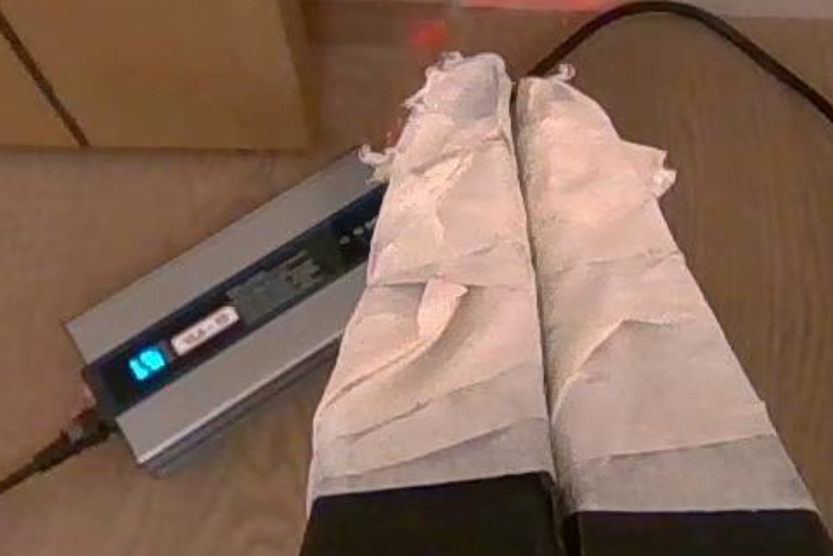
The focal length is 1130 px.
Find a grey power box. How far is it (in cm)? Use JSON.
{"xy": [226, 324], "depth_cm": 69.7}
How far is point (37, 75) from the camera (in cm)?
69.8
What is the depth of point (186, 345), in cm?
69.1
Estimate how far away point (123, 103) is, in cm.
72.3
